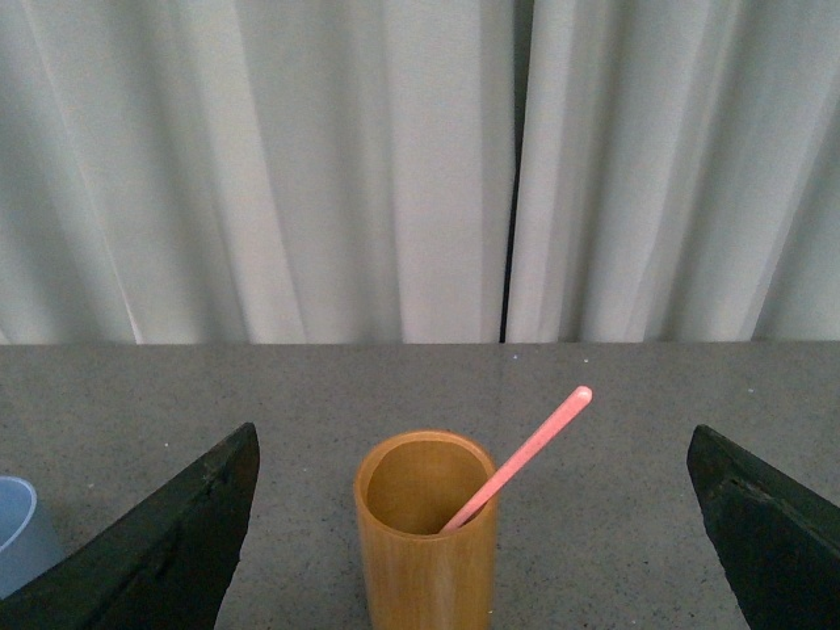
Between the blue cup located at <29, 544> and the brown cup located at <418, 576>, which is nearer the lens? The brown cup.
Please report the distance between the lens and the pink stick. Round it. 22 cm.
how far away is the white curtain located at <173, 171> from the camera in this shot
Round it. 58 cm.
